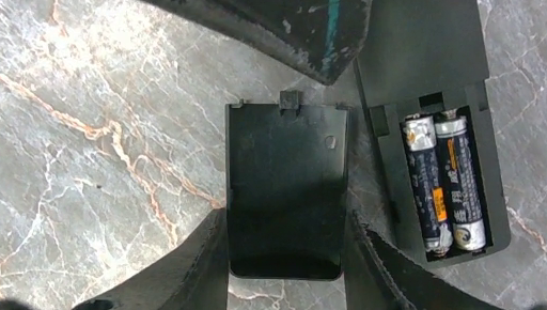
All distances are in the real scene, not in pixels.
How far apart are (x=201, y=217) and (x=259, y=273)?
27mm

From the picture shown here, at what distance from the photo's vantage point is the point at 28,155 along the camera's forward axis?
15.3 cm

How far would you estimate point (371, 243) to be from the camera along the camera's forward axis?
11.0cm

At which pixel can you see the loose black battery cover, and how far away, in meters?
[286,192], 0.144 meters

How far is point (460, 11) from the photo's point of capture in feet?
0.424

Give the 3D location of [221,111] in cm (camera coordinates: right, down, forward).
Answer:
(-1.6, -1.4, 14.9)

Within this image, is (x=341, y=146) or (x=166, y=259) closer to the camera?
(x=166, y=259)

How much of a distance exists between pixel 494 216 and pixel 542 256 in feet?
0.103

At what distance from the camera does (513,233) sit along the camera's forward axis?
153 mm

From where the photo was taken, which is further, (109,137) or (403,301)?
(109,137)

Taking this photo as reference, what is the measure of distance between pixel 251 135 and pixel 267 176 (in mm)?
14

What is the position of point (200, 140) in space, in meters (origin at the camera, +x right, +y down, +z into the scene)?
(-0.023, -0.005, 0.150)

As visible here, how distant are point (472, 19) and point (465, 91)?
0.020 m

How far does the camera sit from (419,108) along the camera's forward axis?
135 millimetres

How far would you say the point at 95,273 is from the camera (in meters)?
0.159

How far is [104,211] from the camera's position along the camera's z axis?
15.5 cm

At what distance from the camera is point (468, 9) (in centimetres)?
13.0

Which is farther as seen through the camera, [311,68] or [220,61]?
[220,61]
